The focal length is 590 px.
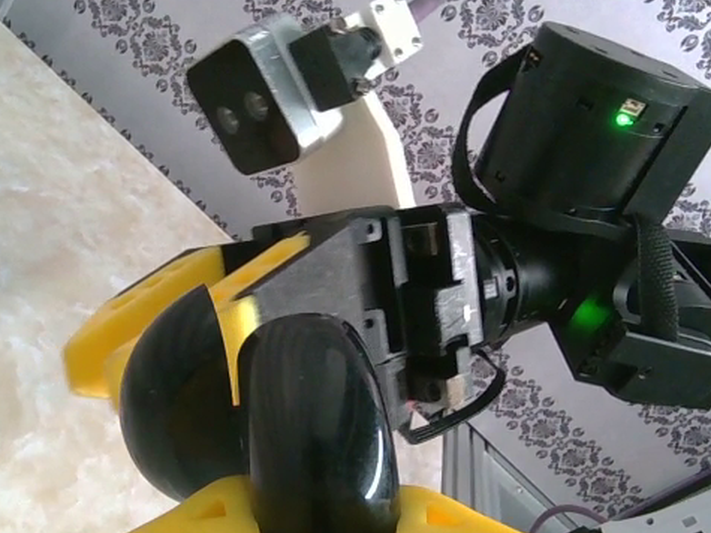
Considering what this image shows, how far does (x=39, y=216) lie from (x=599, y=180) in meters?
0.412

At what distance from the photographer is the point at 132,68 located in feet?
2.174

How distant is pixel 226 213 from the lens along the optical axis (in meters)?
0.708

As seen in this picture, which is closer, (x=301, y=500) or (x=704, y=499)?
(x=301, y=500)

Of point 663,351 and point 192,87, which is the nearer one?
point 192,87

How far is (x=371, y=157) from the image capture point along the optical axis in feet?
0.632

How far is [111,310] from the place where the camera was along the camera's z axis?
18.0 cm

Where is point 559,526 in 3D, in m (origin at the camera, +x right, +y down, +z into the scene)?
(0.266, 0.339, 0.759)

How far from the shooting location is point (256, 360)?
0.081 m

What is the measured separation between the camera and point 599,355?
23.6cm

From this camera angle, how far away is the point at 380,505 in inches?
2.85

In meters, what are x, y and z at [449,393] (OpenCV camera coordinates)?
(0.028, 0.037, 0.173)

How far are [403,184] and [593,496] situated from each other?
0.736m

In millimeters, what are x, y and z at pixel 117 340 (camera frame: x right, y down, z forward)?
(-71, 22, 170)

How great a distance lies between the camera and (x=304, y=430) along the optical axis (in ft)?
0.237

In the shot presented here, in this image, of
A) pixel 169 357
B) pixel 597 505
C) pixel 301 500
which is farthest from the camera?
pixel 597 505

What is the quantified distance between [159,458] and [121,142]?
55.8 centimetres

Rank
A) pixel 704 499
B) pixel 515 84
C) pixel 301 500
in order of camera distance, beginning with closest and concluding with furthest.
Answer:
pixel 301 500 → pixel 515 84 → pixel 704 499

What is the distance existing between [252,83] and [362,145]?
40mm

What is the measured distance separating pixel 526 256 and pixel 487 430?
0.586 metres

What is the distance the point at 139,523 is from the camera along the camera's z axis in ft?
1.119

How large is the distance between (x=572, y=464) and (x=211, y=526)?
788 millimetres
